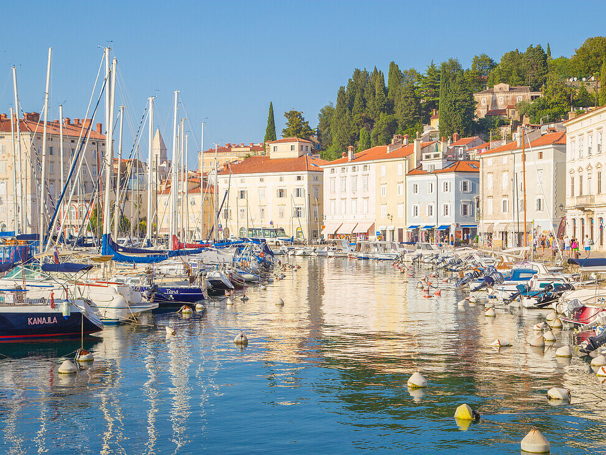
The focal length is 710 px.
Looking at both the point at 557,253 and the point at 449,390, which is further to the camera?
the point at 557,253

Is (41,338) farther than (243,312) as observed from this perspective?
No

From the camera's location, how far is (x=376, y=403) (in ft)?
61.6

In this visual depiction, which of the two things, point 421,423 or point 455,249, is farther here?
point 455,249

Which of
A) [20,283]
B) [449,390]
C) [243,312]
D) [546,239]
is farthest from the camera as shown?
[546,239]

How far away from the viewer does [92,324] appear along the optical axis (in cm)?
2740

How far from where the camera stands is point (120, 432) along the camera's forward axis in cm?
1634

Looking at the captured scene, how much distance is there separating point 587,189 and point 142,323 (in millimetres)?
44375

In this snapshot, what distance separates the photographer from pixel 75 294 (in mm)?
29793

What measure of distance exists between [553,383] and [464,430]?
17.6 feet

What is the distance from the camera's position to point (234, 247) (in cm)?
6606

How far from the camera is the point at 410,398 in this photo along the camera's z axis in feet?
62.9

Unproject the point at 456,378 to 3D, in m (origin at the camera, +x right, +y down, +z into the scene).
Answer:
(4.55, 4.49, 21.21)

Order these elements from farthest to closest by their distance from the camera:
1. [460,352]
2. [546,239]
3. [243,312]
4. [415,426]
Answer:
[546,239] > [243,312] > [460,352] > [415,426]

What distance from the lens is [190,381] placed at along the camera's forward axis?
70.2 feet

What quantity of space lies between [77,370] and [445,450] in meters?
12.3

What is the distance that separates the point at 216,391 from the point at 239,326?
1218 centimetres

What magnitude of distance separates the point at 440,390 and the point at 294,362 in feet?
19.7

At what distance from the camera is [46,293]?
28.4 m

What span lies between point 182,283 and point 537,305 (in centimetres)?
1921

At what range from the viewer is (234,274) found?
172 feet

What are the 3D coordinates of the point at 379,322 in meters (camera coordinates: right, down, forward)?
(3.60, 4.48, 33.75)

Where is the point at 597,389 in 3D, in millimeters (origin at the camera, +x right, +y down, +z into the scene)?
(8070, 4444, 19613)
